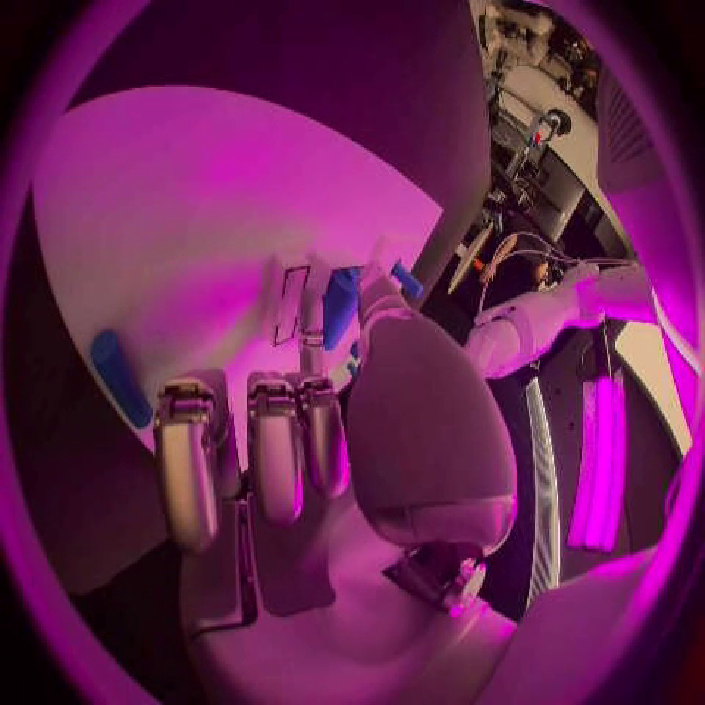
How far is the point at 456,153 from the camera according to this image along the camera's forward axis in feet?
0.588

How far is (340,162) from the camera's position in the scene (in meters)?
0.098

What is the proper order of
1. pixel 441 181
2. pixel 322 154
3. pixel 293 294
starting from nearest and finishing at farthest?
pixel 322 154 < pixel 293 294 < pixel 441 181

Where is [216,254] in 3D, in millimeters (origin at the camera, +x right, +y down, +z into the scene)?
(-65, -39, 81)

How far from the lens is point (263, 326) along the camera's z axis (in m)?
0.139

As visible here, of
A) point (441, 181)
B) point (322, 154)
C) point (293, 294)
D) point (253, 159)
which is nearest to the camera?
point (253, 159)

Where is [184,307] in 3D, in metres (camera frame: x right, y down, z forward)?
(-0.085, -0.018, 0.081)

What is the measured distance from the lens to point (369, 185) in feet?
0.417

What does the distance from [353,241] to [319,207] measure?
0.168 ft

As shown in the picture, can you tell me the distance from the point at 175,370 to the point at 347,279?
0.415 feet

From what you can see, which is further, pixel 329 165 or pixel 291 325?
pixel 291 325

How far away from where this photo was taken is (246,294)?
4.33 inches

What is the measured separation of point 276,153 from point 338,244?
0.079 metres

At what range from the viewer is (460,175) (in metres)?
0.231

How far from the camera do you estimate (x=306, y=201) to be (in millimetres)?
101

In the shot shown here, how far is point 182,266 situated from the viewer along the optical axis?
0.070 m

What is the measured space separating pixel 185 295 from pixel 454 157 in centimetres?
30.5

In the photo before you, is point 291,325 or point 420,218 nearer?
point 291,325

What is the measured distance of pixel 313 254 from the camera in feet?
0.439

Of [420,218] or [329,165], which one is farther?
[420,218]

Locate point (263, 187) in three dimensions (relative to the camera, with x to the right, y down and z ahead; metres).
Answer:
(-0.041, -0.064, 0.078)

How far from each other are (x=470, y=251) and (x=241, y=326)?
166.2 cm

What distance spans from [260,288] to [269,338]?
1.72 inches
